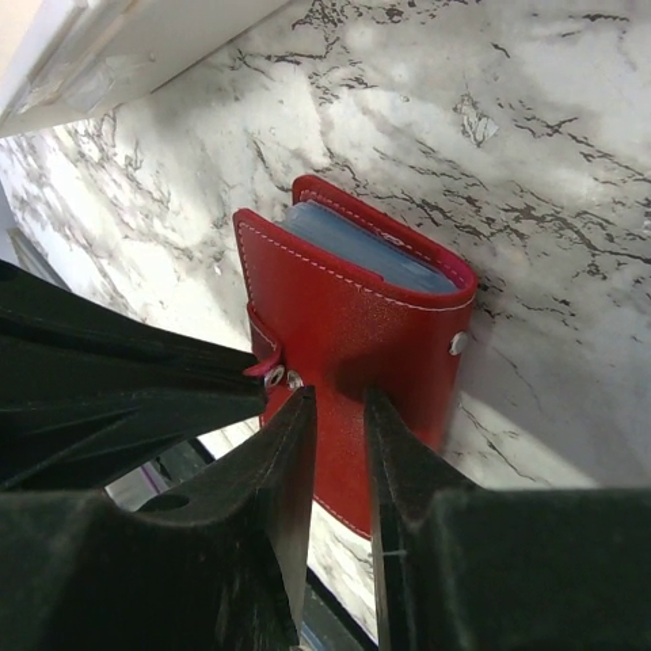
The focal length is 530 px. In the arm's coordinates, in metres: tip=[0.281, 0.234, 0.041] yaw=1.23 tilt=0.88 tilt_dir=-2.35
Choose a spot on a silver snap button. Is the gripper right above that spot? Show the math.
Silver snap button: at (460, 339)
Going straight down, the gripper lands at: (352, 392)
Error right in the image ≈ 0.025 m
Error up in the image ≈ 0.023 m
Image right, in the arm's axes = (cos(yaw), sin(yaw)) = (cos(1.23), sin(1.23)) = (0.334, 0.942)
Image up, in the arm's axes = (-sin(yaw), cos(yaw)) = (-0.942, 0.334)
Move = error right × image right + error up × image up = 0.025 × (0.334, 0.942) + 0.023 × (-0.942, 0.334) = (-0.013, 0.031) m
Target = tip + move = (0.281, 0.234) + (-0.013, 0.031) = (0.268, 0.265) m
Length of the move = √((-0.013)² + 0.031²) = 0.034 m
Lined up (within 0.02 m)? 0.034 ≥ 0.02, so no
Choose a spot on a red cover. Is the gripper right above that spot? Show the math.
Red cover: at (351, 331)
Going straight down, the gripper lands at: (352, 392)
Error right in the image ≈ 0.001 m
Error up in the image ≈ 0.021 m
Image right, in the arm's axes = (cos(yaw), sin(yaw)) = (cos(1.23), sin(1.23)) = (0.334, 0.942)
Image up, in the arm's axes = (-sin(yaw), cos(yaw)) = (-0.942, 0.334)
Move = error right × image right + error up × image up = 0.001 × (0.334, 0.942) + 0.021 × (-0.942, 0.334) = (-0.019, 0.008) m
Target = tip + move = (0.281, 0.234) + (-0.019, 0.008) = (0.262, 0.242) m
Length of the move = √((-0.019)² + 0.008²) = 0.021 m
Lined up (within 0.02 m)? 0.021 ≥ 0.02, so no
